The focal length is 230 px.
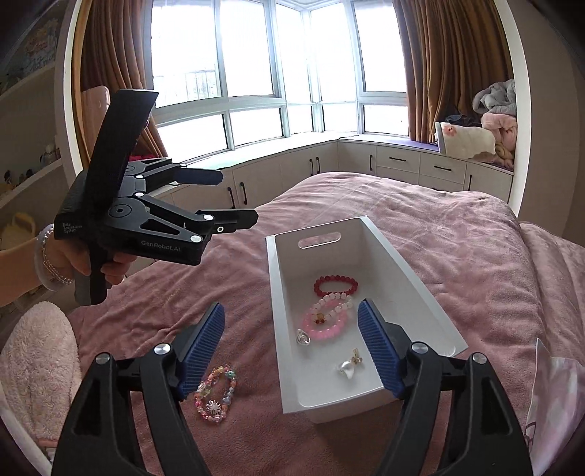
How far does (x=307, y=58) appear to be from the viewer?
193.3cm

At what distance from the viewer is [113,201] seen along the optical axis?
0.386ft

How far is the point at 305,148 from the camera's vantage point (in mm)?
1464

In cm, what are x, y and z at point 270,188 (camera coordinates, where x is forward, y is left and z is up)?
(133.7, 13.5, 33.7)

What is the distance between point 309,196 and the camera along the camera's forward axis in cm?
71.9

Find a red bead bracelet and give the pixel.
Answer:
(335, 286)

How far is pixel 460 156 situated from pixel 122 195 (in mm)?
1669

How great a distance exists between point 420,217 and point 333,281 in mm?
326

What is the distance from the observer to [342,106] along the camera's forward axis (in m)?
2.122

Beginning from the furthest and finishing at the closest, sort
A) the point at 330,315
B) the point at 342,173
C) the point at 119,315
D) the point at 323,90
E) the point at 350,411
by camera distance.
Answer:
the point at 323,90 → the point at 342,173 → the point at 119,315 → the point at 330,315 → the point at 350,411

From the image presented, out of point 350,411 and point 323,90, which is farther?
point 323,90

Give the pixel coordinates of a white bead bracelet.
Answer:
(335, 304)

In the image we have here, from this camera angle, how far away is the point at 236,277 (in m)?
0.438

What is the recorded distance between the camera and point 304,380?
0.258 m

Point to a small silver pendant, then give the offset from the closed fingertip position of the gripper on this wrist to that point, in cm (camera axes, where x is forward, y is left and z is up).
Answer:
(303,336), offset (18.4, -1.5, -10.1)

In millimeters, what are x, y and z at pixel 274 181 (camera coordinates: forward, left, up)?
(1344, 114, 381)

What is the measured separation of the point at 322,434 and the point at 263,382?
0.107 metres

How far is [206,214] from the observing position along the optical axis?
6.22 inches

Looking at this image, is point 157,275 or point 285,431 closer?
point 285,431

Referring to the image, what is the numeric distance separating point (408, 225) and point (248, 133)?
1763 millimetres

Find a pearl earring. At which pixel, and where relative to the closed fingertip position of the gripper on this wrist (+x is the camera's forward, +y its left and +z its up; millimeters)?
(348, 367), offset (128, -73, -126)

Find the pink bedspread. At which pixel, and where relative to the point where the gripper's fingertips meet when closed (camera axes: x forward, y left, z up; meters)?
[456, 227], offset (0.314, -0.403, 0.075)
